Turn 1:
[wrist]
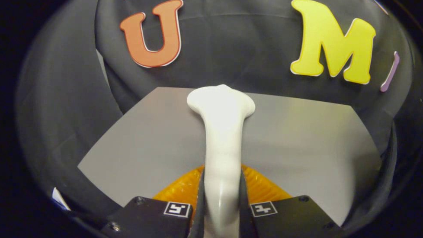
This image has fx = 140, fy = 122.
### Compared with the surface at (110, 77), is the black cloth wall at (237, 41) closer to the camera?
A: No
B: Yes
B

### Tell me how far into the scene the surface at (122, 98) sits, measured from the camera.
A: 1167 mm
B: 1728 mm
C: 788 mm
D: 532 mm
D

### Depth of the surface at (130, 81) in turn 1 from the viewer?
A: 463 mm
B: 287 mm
A

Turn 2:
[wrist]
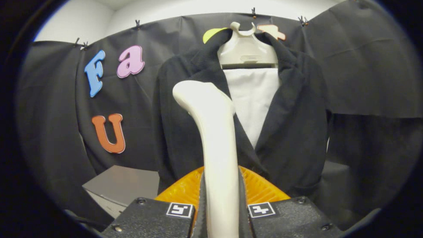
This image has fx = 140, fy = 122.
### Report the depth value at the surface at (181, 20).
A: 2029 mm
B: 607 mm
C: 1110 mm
B

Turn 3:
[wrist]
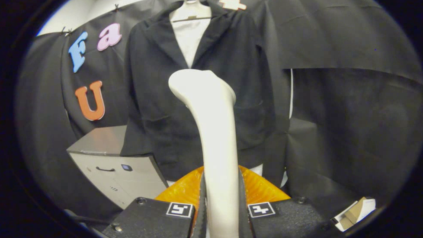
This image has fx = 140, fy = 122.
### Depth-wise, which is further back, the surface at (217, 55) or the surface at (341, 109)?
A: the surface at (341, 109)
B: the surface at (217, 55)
A

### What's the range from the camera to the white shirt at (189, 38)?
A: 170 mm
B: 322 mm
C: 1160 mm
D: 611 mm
B

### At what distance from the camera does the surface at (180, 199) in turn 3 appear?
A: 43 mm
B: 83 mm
B

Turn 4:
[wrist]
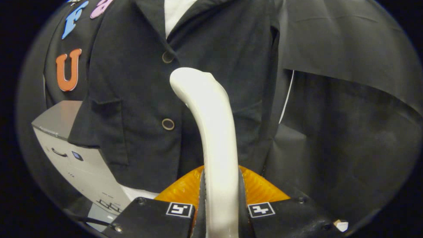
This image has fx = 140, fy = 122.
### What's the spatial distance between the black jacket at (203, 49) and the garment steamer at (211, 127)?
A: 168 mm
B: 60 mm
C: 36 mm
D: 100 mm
A

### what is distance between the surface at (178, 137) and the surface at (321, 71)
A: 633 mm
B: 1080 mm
A

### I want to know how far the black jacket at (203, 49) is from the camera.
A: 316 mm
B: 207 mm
B

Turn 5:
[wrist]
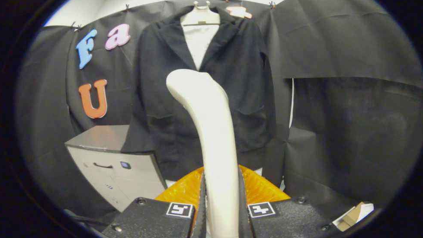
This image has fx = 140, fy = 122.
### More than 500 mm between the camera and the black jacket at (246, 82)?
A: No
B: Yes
A

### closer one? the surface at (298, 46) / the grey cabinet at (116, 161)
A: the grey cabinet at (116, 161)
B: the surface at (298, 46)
A

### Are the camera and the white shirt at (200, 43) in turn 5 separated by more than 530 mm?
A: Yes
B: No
B

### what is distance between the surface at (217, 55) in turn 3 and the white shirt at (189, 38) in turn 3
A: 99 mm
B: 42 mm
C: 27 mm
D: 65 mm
A

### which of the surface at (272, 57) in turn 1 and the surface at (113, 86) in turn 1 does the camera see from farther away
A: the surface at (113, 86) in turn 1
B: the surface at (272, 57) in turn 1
A

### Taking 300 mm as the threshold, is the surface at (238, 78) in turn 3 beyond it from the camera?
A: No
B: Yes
B

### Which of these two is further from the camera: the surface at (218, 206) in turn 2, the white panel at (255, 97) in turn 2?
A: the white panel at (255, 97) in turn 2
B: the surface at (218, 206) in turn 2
A

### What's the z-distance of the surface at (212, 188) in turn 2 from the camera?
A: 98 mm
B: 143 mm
A

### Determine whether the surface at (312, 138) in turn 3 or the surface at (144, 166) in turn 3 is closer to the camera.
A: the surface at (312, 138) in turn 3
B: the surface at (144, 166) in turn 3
B

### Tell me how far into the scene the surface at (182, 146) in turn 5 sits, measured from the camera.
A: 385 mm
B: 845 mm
A

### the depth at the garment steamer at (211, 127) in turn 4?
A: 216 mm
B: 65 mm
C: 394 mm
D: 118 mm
D

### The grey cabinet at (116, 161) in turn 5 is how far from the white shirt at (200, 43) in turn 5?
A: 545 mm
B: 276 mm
A

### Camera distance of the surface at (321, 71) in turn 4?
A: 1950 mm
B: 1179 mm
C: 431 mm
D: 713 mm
C

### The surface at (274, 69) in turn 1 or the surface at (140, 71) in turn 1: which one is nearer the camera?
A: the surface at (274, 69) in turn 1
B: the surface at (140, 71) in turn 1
A

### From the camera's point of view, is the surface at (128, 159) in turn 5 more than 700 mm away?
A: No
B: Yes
A

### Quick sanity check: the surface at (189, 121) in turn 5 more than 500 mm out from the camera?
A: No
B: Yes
A

